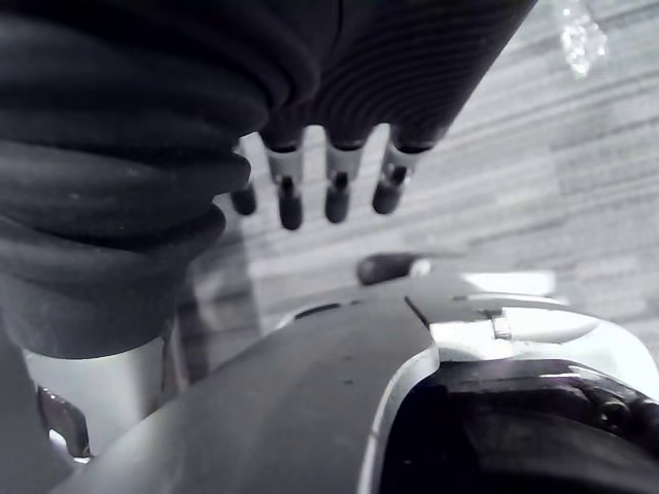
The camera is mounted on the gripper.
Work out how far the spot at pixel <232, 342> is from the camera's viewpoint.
63.1 centimetres
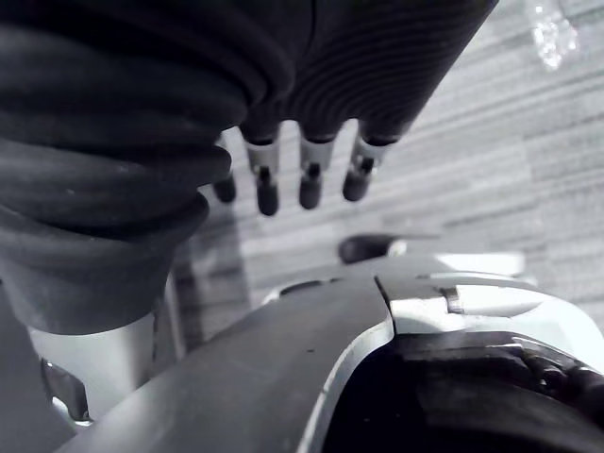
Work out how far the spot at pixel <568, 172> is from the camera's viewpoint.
45.2 centimetres
